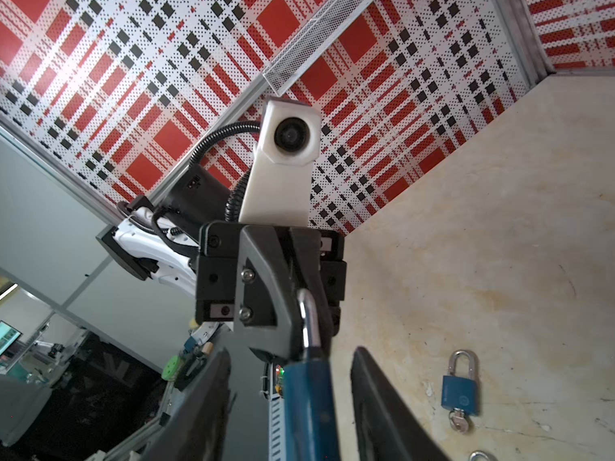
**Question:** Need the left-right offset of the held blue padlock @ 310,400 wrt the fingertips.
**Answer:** 0.9 centimeters right.

